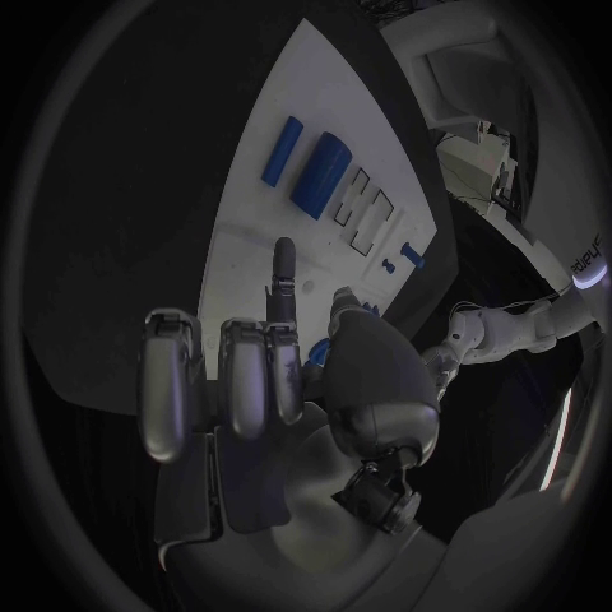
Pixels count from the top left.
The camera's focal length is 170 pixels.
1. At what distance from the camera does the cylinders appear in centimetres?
13.3 cm
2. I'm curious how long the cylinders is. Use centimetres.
6.1 cm
